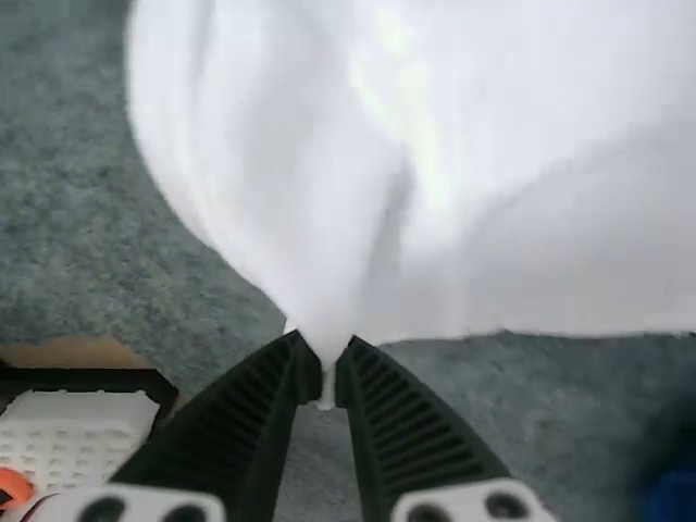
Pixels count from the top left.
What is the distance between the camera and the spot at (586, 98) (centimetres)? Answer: Roughly 12.4 centimeters.
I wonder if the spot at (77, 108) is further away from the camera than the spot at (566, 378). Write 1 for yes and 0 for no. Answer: 0
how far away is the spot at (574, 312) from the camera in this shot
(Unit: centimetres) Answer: Roughly 14.9 centimeters.
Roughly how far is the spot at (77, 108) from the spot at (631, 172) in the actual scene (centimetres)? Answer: Roughly 14.6 centimeters.
